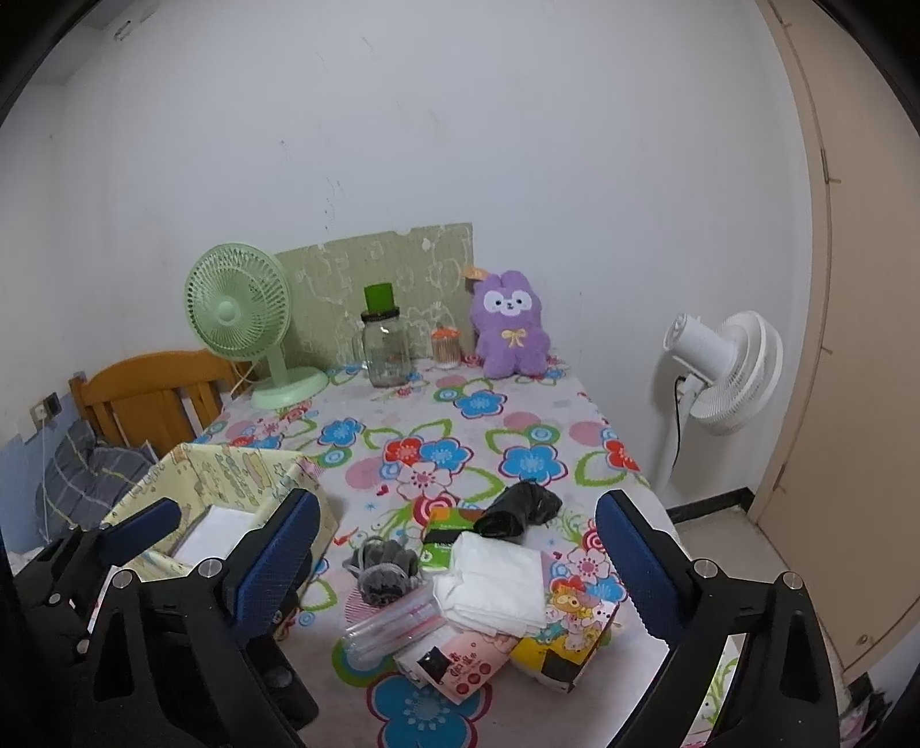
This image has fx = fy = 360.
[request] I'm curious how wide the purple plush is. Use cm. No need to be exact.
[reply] 13cm
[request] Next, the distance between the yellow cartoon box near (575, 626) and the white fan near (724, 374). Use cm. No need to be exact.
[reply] 65cm
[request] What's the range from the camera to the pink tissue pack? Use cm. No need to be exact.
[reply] 19cm
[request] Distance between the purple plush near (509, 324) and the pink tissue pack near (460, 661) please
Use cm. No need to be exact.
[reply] 55cm
